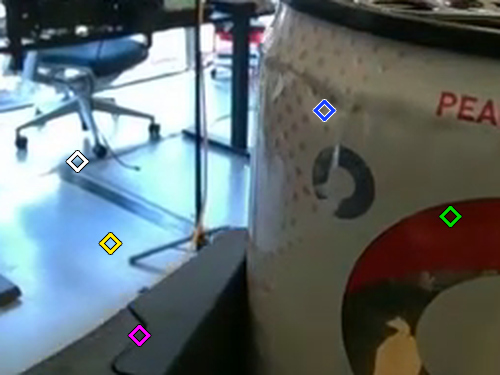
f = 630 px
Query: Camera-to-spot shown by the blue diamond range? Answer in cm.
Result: 6.6 centimetres
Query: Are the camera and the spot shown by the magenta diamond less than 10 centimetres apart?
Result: yes
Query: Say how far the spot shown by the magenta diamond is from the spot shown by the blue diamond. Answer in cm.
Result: 3.1 centimetres
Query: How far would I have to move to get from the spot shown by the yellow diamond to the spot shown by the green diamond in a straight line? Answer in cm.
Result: 237.5 centimetres
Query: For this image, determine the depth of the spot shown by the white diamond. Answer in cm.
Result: 307.6 centimetres
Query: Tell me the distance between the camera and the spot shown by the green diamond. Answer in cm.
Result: 6.3 centimetres
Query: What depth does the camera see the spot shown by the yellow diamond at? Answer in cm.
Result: 237.5 centimetres
